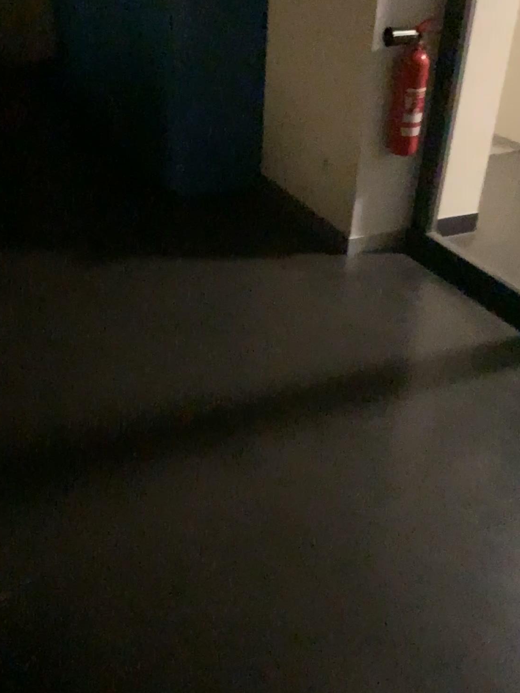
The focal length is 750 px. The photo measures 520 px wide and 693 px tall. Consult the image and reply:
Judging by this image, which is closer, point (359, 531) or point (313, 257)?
point (359, 531)

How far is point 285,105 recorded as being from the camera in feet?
12.1

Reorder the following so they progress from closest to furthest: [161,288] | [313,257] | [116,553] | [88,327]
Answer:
[116,553] < [88,327] < [161,288] < [313,257]

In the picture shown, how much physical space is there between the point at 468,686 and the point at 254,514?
67 cm

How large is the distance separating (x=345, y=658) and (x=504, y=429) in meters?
1.01

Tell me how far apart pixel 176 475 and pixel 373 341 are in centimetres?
101

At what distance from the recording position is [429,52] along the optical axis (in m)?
3.07

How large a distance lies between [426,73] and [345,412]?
5.06 feet

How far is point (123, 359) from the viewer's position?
260 cm

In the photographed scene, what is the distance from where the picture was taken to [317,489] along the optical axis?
6.81 feet

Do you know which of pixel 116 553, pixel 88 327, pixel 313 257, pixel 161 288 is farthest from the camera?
pixel 313 257

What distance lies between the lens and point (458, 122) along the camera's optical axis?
10.6ft

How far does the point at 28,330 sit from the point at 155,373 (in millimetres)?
554

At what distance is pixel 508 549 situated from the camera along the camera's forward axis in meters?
1.90

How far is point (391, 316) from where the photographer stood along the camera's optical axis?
9.64ft

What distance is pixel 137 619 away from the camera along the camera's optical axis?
1.68 m

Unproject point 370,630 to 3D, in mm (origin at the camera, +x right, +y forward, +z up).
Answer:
(249, 1682, -641)

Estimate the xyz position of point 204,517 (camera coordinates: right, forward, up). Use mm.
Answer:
(-146, 1964, -450)

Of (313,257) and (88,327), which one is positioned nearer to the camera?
(88,327)

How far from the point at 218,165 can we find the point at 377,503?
7.94ft

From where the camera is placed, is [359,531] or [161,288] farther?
[161,288]

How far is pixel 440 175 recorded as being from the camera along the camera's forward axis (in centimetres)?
330

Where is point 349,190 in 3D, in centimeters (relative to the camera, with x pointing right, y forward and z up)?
(39, 330, 68)
